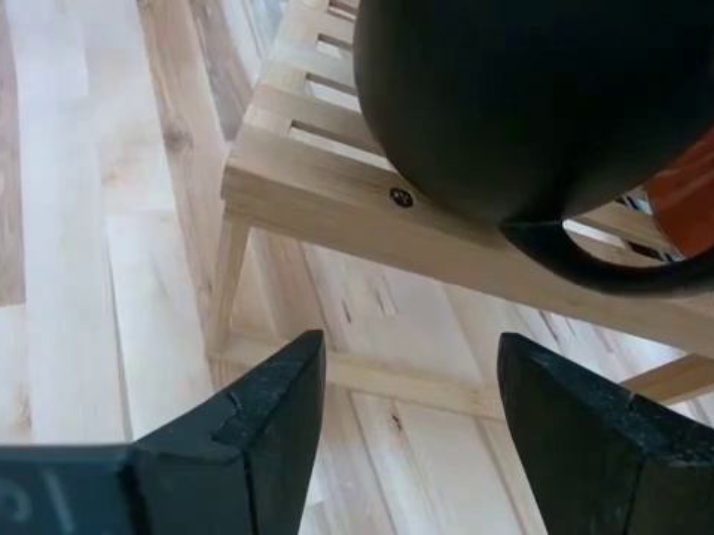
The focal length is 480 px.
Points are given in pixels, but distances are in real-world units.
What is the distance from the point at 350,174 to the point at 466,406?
0.726ft

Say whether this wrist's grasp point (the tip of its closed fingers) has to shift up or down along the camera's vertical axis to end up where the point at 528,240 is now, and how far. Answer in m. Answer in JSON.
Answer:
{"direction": "up", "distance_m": 0.027}

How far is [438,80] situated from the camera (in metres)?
0.116

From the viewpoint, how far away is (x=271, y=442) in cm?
6.6

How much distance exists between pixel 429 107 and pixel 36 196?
298 mm

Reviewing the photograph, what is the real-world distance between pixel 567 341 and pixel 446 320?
111 mm

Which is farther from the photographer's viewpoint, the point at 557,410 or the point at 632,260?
the point at 632,260

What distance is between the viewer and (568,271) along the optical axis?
12.9 centimetres

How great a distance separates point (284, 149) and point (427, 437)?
0.225 meters

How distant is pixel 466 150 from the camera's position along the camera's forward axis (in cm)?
12.6

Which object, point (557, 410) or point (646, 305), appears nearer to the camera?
point (557, 410)

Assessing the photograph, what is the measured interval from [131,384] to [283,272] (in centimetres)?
12.0

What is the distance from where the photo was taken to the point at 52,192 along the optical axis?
0.321 meters

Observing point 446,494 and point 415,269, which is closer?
point 415,269

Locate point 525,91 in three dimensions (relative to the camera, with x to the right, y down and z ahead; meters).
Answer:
(0.038, -0.040, 0.106)

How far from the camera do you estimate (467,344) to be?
35.9 cm

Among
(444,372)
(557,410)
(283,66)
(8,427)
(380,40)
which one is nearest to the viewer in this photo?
(557,410)

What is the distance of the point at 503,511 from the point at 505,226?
23.2 centimetres

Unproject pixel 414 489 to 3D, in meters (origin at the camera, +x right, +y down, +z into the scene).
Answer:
(0.035, 0.136, 0.292)

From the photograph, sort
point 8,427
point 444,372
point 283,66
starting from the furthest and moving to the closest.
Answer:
point 444,372
point 8,427
point 283,66

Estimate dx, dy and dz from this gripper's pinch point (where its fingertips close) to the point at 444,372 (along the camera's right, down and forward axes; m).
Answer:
(0.049, 0.056, 0.231)

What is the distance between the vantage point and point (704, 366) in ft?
0.811

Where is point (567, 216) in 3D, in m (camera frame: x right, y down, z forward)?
(0.063, -0.015, 0.141)

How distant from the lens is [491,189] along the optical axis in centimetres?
13.5

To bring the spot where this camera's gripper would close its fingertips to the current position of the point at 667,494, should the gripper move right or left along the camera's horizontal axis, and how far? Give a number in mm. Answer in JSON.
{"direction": "right", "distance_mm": 22}

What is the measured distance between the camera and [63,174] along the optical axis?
13.00 inches

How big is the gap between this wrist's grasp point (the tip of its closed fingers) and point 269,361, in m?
0.036
